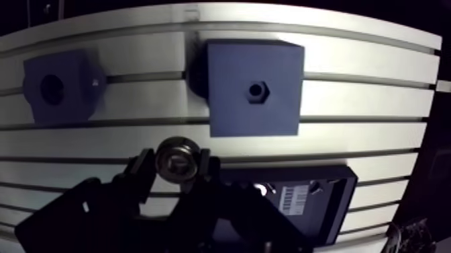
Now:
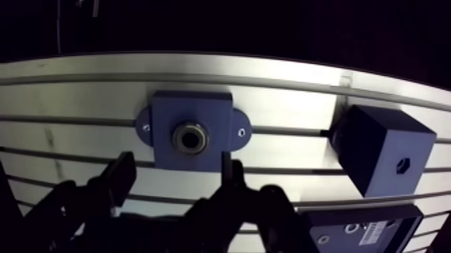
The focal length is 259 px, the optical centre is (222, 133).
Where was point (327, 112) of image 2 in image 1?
[177, 51]
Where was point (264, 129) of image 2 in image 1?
[120, 79]
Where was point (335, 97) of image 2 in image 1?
[182, 34]
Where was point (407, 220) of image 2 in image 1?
[337, 184]
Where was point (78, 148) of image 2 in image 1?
out of view
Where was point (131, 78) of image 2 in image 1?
[19, 52]
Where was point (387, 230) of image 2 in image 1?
[313, 197]
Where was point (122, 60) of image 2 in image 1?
[11, 38]
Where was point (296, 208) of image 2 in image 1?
hidden
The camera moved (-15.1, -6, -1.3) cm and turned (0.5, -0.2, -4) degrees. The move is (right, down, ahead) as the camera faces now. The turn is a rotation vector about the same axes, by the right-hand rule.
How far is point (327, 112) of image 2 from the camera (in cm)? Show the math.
Match in image 1: (177, 51)
Lens distortion: too large to triangulate
Estimated depth ≈ 26.0 cm
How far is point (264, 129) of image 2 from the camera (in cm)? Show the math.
Match in image 1: (120, 79)
Lens distortion: too large to triangulate
Estimated depth ≈ 27.5 cm
